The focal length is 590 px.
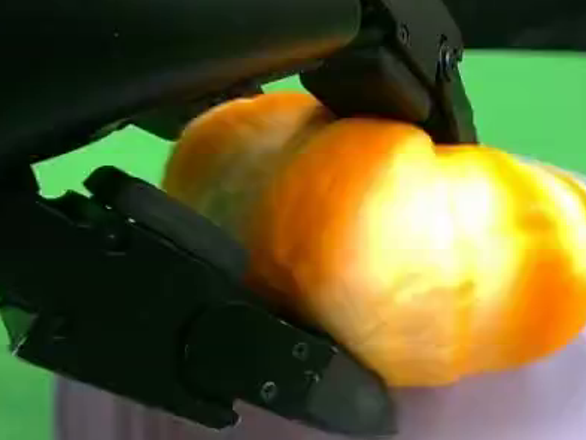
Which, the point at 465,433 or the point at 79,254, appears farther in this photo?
the point at 465,433

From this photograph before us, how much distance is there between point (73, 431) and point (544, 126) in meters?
0.288

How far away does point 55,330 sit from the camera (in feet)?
0.270

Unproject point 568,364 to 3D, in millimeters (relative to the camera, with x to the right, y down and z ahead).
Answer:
(81, 43, 165)

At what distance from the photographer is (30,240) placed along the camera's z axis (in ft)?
0.258

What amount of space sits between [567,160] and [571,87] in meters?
0.121

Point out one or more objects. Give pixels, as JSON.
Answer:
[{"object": "bread", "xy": [425, 246]}]

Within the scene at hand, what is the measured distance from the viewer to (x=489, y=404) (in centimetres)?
15.6

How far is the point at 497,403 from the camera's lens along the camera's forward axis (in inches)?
6.15

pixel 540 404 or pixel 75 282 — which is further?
pixel 540 404

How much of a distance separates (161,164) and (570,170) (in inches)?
7.96

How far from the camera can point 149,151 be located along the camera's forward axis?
313 millimetres

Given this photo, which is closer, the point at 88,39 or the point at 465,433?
the point at 88,39

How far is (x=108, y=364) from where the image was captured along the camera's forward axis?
0.086 m

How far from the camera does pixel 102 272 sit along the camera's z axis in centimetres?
8.3

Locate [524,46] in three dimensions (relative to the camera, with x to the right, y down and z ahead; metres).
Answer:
(0.324, -0.245, 0.787)

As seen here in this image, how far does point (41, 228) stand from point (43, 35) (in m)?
0.030

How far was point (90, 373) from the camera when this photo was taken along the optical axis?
0.280 ft
